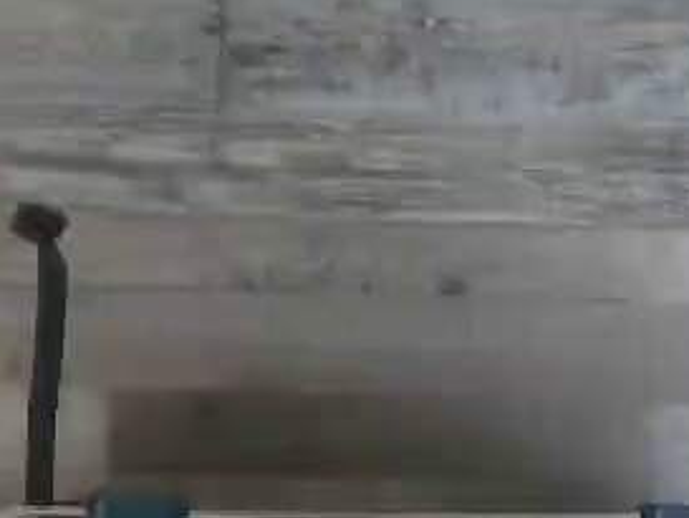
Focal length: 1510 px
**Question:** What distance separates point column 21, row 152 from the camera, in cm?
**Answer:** I'd estimate 98.9 centimeters.

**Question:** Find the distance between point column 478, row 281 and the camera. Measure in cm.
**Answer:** Approximately 98.6 centimeters.

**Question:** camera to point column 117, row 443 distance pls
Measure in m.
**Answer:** Point column 117, row 443 sits about 0.982 meters away.

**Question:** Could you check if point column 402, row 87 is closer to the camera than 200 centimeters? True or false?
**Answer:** True

